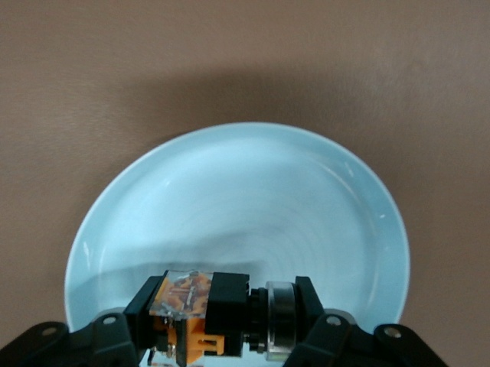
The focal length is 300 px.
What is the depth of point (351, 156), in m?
0.152
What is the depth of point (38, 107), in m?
0.142
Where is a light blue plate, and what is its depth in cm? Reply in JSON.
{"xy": [269, 202], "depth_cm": 16.4}
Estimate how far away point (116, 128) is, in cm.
14.9
